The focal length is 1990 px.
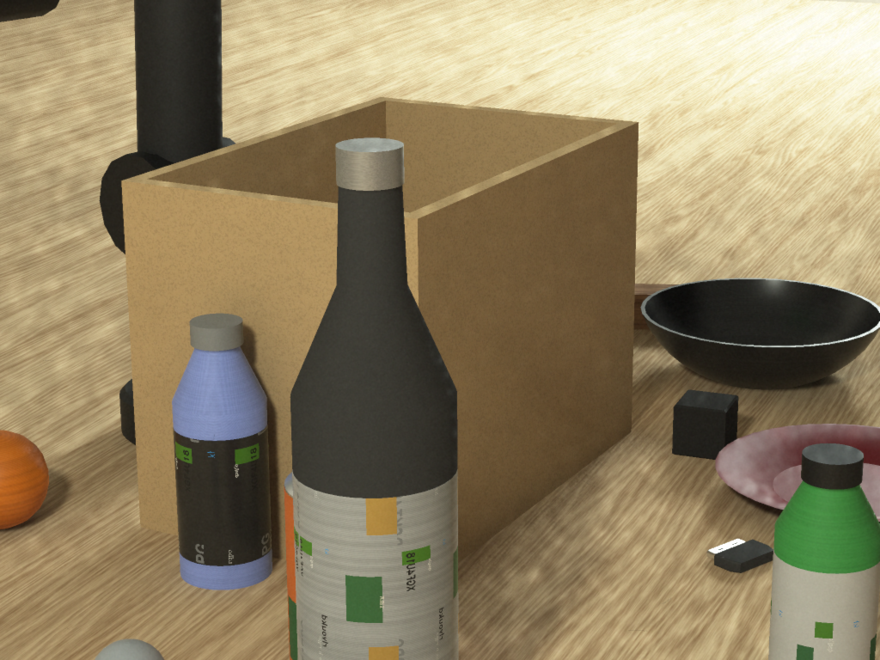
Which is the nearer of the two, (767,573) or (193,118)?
(767,573)

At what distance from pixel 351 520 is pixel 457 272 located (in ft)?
0.900

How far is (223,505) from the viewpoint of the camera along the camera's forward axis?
44.42 inches

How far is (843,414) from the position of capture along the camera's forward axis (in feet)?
4.667

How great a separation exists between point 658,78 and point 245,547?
1.710 m

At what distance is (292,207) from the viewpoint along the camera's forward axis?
111.3 centimetres

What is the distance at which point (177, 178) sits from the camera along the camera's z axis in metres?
1.199

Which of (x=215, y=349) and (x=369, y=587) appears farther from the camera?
(x=215, y=349)

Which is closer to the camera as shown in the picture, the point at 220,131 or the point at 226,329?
the point at 226,329

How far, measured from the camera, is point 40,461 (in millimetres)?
1224

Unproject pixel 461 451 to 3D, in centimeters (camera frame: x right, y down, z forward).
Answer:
(1.3, 7.1, 116.2)

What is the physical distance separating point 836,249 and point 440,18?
153.7cm

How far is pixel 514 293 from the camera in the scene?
3.918ft

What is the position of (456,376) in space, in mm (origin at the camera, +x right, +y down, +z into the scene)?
(10, 27, 1143)

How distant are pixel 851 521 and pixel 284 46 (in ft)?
7.058

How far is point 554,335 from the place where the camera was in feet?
4.116

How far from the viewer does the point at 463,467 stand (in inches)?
45.93
